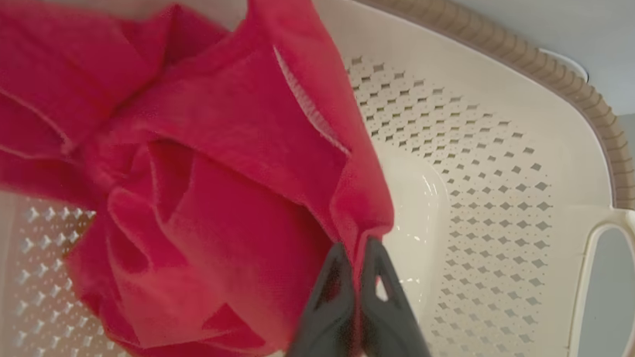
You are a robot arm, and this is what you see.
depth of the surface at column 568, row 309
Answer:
Approx. 177 millimetres
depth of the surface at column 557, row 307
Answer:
Approx. 182 millimetres
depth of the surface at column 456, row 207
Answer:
Approx. 251 millimetres
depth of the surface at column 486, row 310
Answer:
Approx. 215 millimetres
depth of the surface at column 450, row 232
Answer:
Approx. 252 millimetres
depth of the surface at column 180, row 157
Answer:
Approx. 139 millimetres
